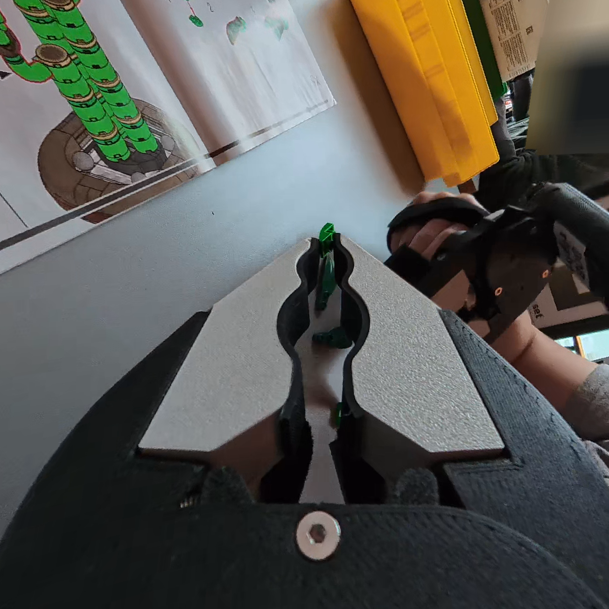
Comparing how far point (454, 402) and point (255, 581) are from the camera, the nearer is point (255, 581).
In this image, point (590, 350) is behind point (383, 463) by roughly 3.534 m.
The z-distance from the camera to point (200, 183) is 0.192 m.
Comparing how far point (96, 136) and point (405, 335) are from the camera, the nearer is point (405, 335).
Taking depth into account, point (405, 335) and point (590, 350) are 4.555 m apart.
